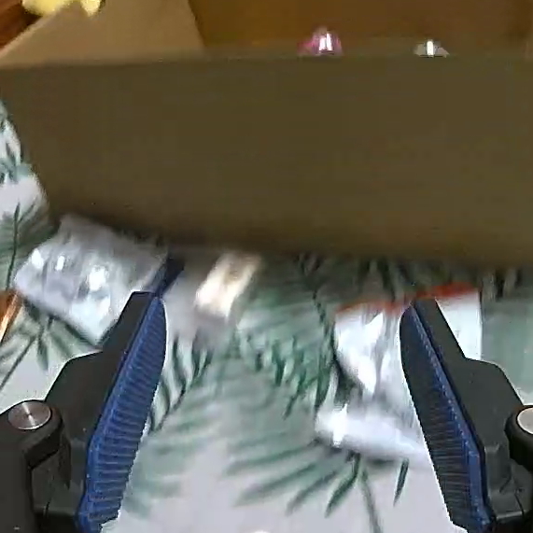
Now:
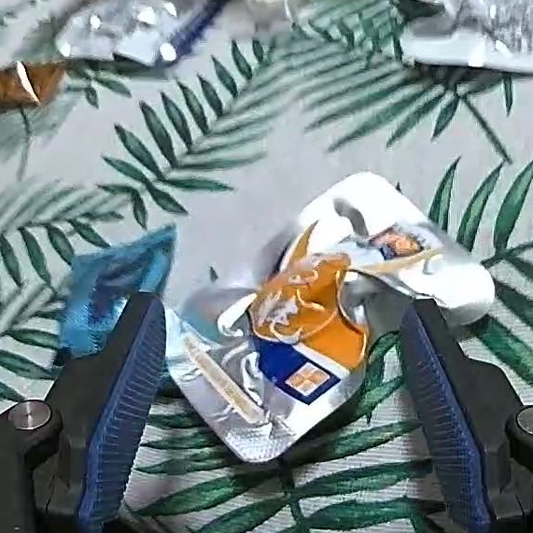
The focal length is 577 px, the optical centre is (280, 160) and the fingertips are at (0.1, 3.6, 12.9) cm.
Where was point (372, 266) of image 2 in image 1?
out of view
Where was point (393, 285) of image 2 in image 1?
out of view
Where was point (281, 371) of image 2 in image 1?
out of view
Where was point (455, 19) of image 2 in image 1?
[372, 396]
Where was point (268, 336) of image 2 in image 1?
out of view
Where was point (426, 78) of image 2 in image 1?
[335, 444]
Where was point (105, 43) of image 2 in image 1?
[59, 300]
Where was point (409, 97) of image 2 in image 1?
[316, 462]
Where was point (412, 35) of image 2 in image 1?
[332, 396]
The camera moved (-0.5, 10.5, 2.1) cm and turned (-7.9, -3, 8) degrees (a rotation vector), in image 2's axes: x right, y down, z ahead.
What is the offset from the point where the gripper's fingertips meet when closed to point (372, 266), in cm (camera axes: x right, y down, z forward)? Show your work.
Same point in image 1: out of view, so can't triangulate
Depth by eye ~ 13.4 cm
Right of the camera = (x - centre x) * depth / focal length = (372 - 280) * 13.4 / 577 = 2.1 cm
Down from the camera = (y - centre y) * depth / focal length = (266 - 160) * 13.4 / 577 = 2.5 cm
Offset = (right, down, depth) - fingertips = (2.1, 2.5, 13.4) - (0.1, 3.6, 12.9) = (2.0, -1.1, 0.5) cm
Is that point where the fingertips would close? maybe
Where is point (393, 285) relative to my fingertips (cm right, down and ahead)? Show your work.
Same point in image 1: out of view, so can't triangulate
Depth by eye ~ 12.8 cm
Right of the camera ~ 2.6 cm
Down from the camera ~ 2.9 cm
Offset = (right, down, depth) - fingertips = (2.6, 2.9, 12.8) - (0.1, 3.6, 12.9) = (2.5, -0.7, -0.1) cm
Is that point where the fingertips would close? maybe
